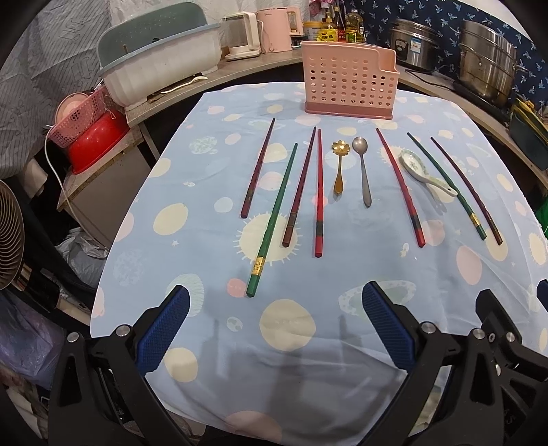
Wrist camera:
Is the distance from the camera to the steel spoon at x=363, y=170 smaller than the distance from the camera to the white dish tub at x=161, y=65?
Yep.

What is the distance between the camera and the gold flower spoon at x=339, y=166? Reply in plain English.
It's roughly 278 mm from the lens.

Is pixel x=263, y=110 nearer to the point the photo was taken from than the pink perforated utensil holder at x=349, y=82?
Nope.

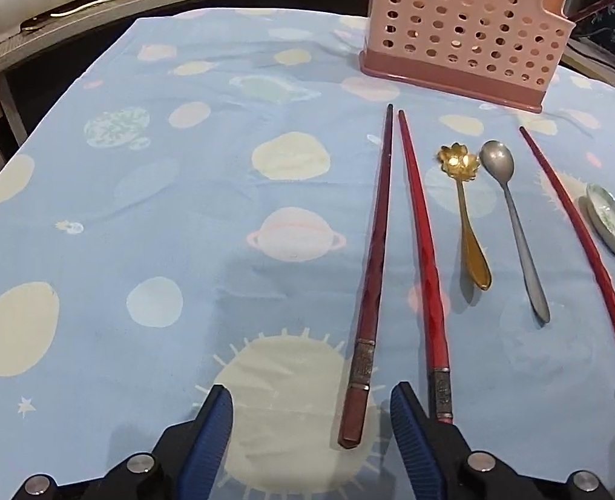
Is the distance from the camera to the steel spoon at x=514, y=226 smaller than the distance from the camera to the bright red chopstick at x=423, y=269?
Nope.

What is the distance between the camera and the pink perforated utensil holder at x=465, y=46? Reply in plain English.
It's roughly 267 mm from the lens.

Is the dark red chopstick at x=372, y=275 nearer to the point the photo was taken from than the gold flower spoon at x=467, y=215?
Yep.

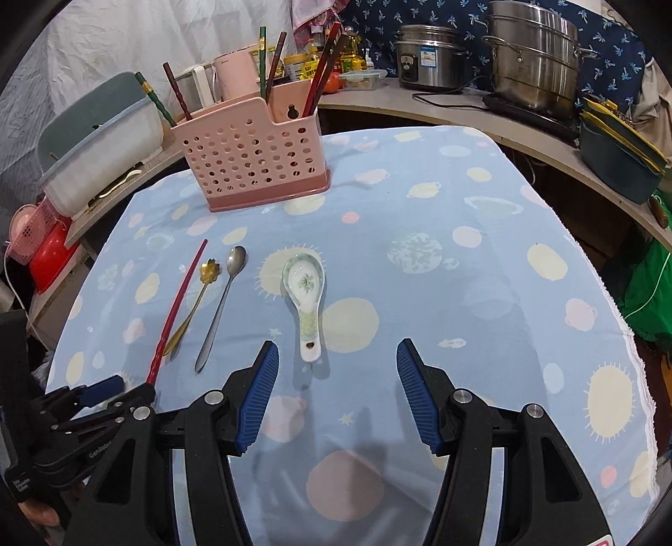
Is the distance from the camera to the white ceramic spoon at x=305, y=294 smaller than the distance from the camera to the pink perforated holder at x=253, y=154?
Yep.

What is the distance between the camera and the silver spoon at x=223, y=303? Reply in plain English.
It's roughly 238 mm from the lens.

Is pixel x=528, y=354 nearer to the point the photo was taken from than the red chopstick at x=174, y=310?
Yep.

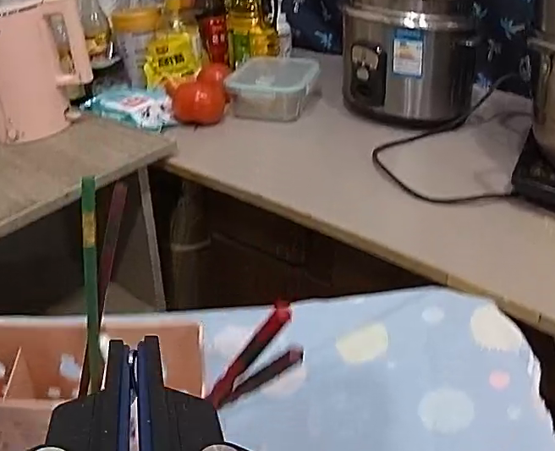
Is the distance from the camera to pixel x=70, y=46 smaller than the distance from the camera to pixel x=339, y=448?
Nope.

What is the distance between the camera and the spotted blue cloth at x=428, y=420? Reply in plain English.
It's roughly 401 mm from the lens.

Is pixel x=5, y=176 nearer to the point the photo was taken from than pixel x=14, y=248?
Yep.

